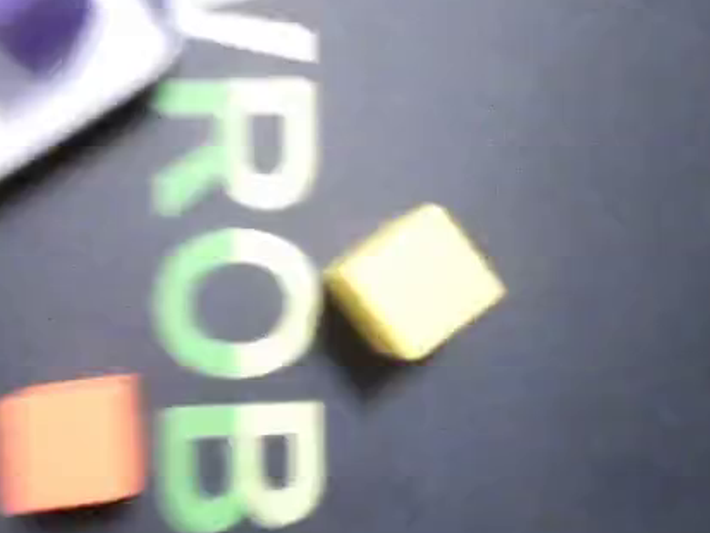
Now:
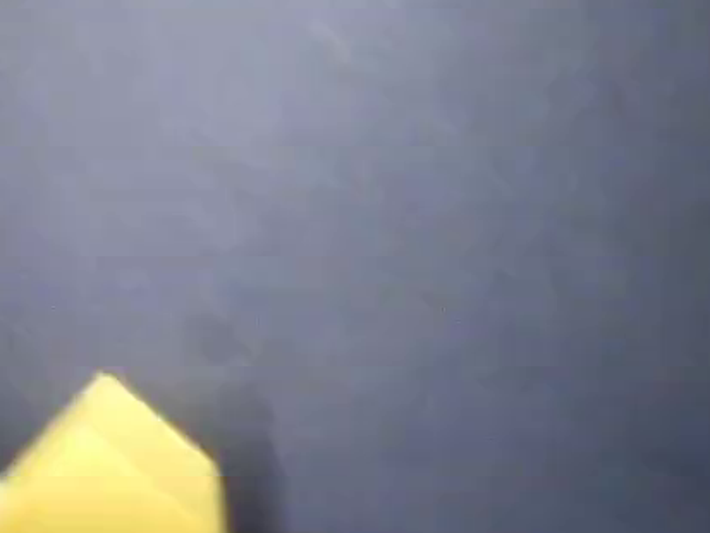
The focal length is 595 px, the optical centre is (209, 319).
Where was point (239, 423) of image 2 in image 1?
hidden
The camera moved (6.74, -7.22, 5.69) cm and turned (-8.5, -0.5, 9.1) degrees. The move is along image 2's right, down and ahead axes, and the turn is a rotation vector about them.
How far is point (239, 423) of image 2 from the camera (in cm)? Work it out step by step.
Same point in image 1: hidden, so can't triangulate
Depth ≈ 11.5 cm
